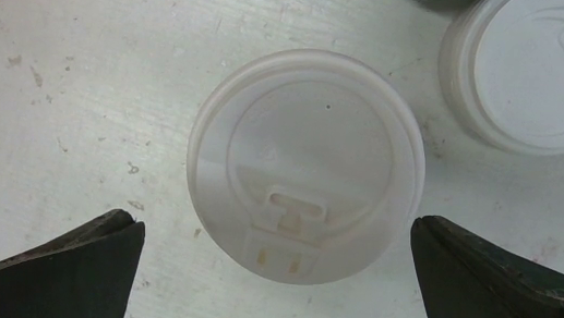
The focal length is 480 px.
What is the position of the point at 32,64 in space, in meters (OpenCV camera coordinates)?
(-0.151, -0.057, 0.285)

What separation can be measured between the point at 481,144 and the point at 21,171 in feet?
0.937

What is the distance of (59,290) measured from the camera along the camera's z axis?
9.7 centimetres

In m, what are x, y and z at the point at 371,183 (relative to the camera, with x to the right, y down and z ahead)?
(0.032, 0.009, 0.168)

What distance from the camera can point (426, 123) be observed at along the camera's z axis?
0.278 m

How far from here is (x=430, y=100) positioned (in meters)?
0.275

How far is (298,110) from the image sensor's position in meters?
0.164

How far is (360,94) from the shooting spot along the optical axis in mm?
164

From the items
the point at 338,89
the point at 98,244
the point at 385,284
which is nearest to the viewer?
the point at 98,244

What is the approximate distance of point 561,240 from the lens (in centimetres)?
28.9

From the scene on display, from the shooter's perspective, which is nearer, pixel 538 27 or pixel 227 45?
pixel 538 27

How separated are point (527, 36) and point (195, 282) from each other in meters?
0.238

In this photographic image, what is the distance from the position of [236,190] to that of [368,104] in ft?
0.181

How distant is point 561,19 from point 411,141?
110mm

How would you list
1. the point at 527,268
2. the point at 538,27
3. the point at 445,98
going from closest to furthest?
the point at 527,268 < the point at 538,27 < the point at 445,98

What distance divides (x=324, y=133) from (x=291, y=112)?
13 mm

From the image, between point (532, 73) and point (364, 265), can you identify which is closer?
point (364, 265)

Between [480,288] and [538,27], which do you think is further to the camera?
[538,27]

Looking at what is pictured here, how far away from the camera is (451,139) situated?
279 mm

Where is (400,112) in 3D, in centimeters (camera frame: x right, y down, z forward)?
(4.2, -1.6, 16.6)

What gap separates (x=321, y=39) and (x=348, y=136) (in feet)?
0.401

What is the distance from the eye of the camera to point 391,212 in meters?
0.169

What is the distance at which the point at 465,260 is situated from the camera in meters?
0.106
